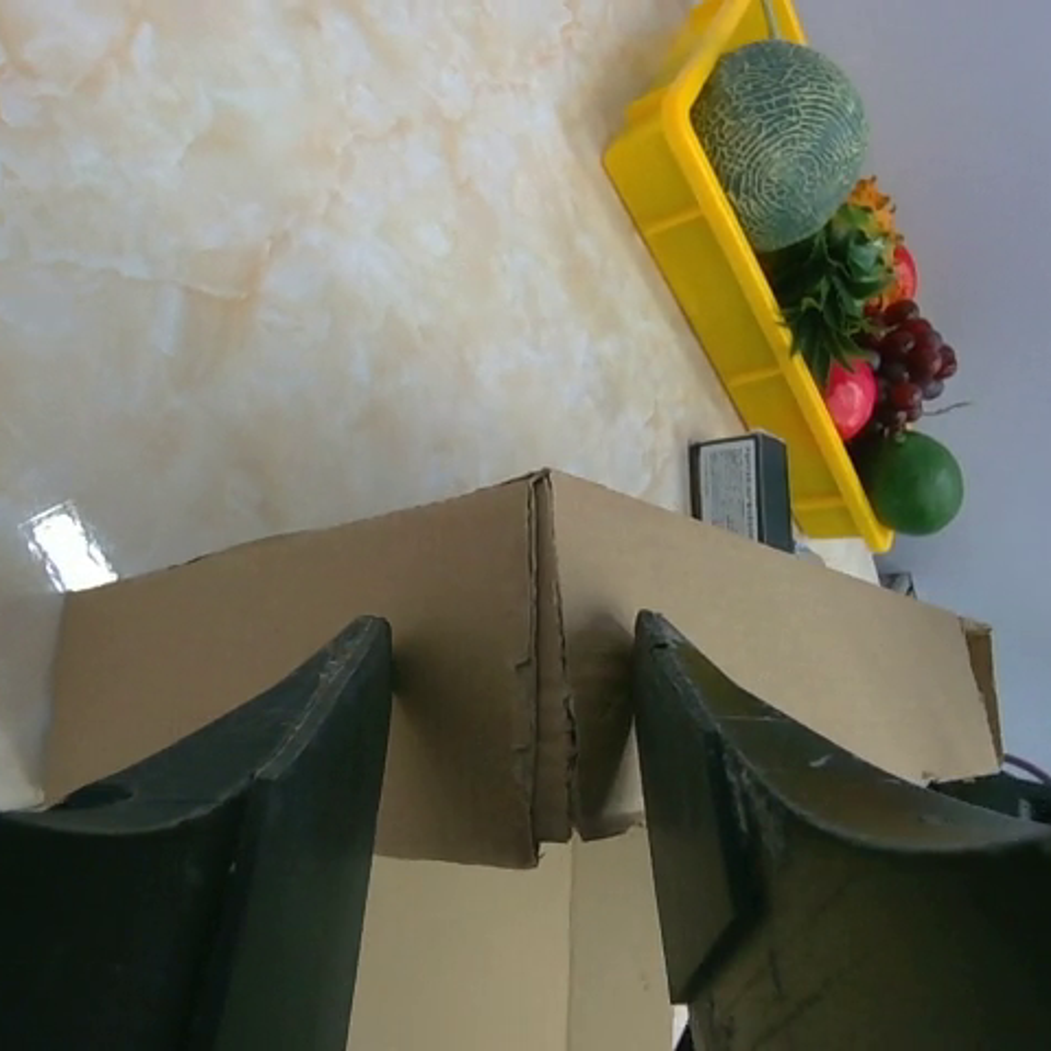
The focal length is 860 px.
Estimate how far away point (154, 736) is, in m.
0.205
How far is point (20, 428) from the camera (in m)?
0.250
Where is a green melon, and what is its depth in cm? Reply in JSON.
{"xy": [778, 110], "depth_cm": 47.4}
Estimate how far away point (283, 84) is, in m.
0.335
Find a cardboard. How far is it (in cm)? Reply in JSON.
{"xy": [509, 590], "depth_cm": 13.9}
